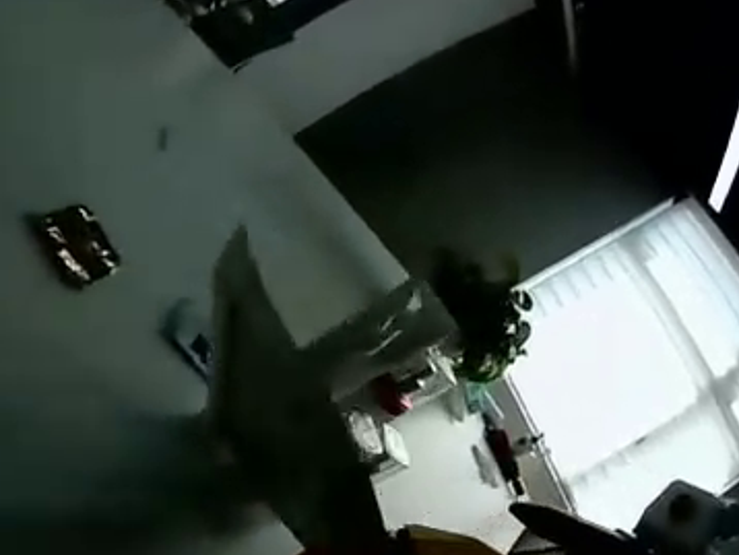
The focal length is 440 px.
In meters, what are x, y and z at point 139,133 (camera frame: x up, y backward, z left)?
(0.164, -0.413, 0.251)

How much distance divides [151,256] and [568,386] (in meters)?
2.487

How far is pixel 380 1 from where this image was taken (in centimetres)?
242.9

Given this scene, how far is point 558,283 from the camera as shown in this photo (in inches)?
102.13

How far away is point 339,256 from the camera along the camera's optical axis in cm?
93.7

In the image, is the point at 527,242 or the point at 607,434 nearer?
the point at 607,434

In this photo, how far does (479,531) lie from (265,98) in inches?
111.31

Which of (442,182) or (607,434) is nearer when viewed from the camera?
(607,434)

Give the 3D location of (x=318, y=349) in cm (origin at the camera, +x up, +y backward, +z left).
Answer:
(-4.1, -24.6, 2.9)

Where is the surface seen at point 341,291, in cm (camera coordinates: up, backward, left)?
(-2.6, -79.3, 5.1)

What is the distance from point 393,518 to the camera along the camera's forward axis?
450mm

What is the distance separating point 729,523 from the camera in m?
0.214

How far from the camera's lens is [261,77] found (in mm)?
2625

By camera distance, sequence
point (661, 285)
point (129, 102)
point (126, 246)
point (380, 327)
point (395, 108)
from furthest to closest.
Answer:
1. point (395, 108)
2. point (661, 285)
3. point (129, 102)
4. point (126, 246)
5. point (380, 327)

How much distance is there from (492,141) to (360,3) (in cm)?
139.8

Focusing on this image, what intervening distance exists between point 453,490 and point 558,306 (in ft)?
6.863

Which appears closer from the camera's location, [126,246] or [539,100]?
[126,246]

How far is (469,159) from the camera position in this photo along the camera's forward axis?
121.53 inches

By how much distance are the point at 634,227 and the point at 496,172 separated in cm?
104.6

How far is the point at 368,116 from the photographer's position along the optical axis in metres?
3.330

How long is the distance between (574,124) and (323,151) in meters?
1.988

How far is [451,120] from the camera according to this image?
128.74 inches

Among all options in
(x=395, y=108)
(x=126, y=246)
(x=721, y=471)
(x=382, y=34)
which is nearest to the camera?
(x=126, y=246)
